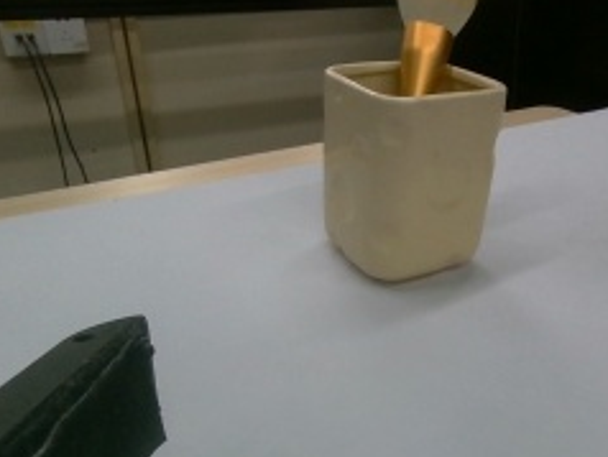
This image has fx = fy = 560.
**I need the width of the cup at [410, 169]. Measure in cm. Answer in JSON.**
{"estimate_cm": 9.5}

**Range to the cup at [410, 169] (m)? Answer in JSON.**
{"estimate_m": 0.282}

